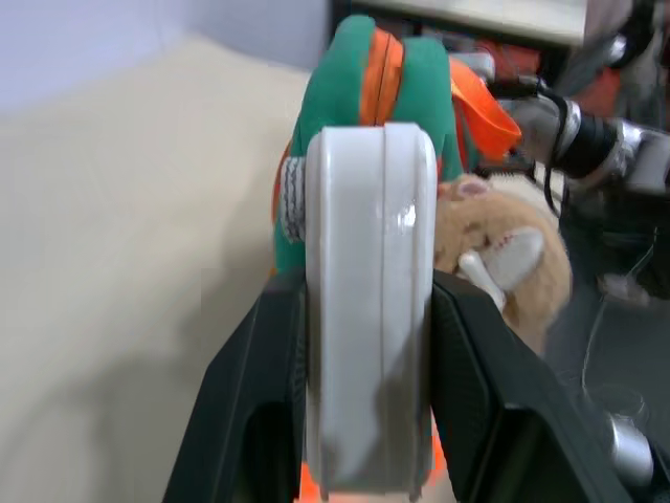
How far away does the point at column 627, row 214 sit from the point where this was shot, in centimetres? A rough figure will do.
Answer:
37
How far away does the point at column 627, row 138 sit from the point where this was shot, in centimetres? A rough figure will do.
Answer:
33
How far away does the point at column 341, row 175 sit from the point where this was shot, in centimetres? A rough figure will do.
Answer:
8
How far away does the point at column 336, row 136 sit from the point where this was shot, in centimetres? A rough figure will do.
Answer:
8
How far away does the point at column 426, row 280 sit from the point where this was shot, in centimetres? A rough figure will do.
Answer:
8
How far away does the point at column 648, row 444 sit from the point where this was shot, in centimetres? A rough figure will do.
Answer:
39
